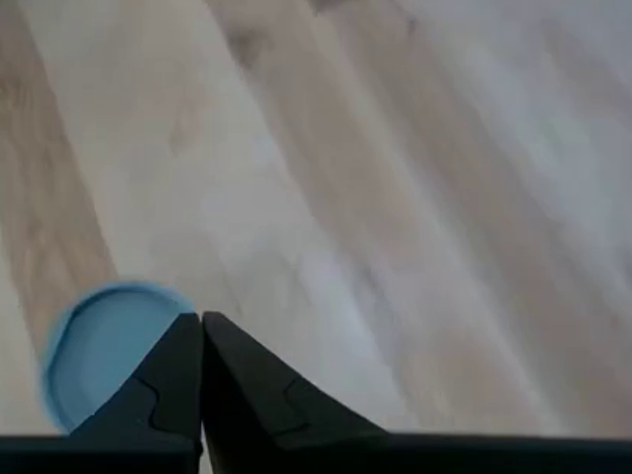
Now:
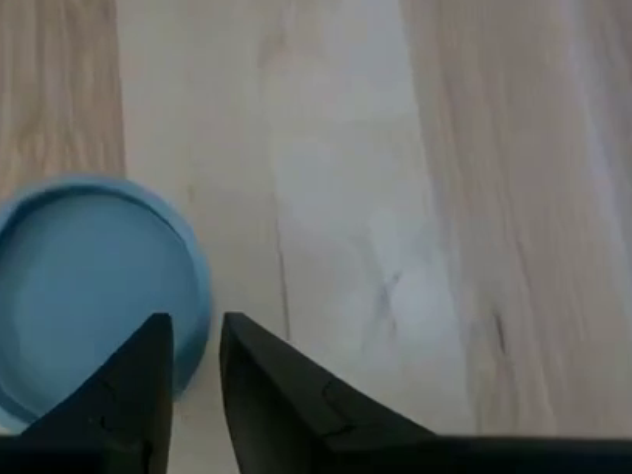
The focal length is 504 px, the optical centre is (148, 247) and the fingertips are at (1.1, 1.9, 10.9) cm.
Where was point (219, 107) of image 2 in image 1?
[156, 185]
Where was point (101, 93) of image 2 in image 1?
[76, 197]
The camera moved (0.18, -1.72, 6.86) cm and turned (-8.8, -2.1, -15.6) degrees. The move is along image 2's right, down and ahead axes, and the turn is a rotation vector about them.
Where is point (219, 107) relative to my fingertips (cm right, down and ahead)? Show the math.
Same point in image 1: (156, 185)
Lens distortion: small
Without the rotation = (156, 185) rotated by (8.8, 2.1, 15.6) degrees = (202, 112)
Shift in x = 202 - 219 = -17 px
Pixels from centre = 202 - 148 = 54 px
Depth = (focal length * move right - pixels from centre * move ahead) / shift = (504 * 0.18 - 54 * 6.86) / (-17) = (90.72 - 370.44) / (-17) = -279.72 / (-17) = 16.5 cm
Right of the camera = (x - centre x) * depth / focal length = (219 - 148) * 16.5 / 504 = 2.3 cm
Down from the camera = (y - centre y) * depth / focal length = (107 - 247) * 16.5 / 504 = -4.6 cm
Offset = (right, down, depth) - fingertips = (2.3, -4.6, 16.5) - (1.1, 1.9, 10.9) = (1.2, -6.5, 5.6) cm
Would closing now pinch that exact spot? no
